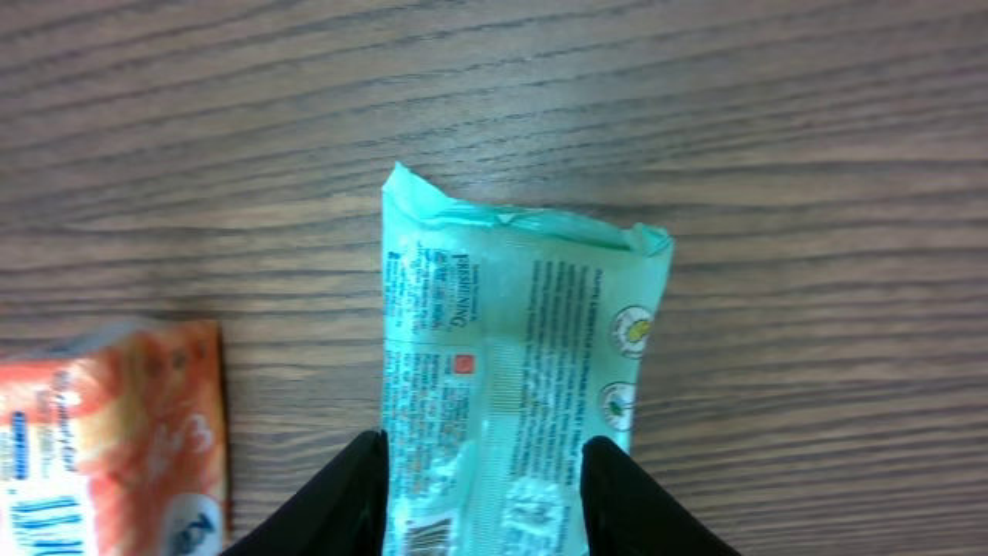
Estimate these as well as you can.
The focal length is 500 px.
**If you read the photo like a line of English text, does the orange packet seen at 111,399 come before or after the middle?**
before

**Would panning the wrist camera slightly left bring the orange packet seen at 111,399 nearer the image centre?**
yes

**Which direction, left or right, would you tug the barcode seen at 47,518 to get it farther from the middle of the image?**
left

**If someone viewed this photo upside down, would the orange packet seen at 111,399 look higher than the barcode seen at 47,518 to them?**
no

